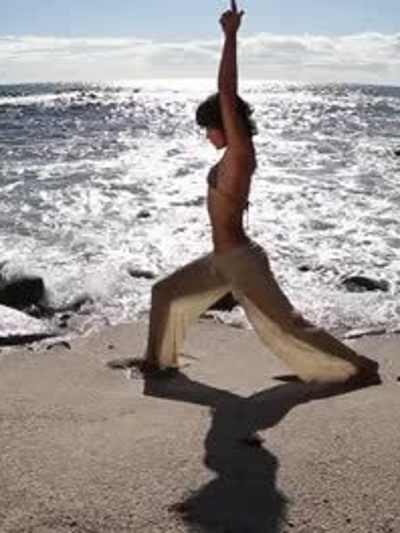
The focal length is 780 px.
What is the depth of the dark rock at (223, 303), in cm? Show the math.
Edge pixels: (211, 310), (231, 293)
True size: about 23.8 cm
Apparent size = sqrt((231 - 211)^2 + (310 - 293)^2) = 26 px
Distance = focal length * true size / apparent size = 780 * 23.8 / 26 = 714.0 cm
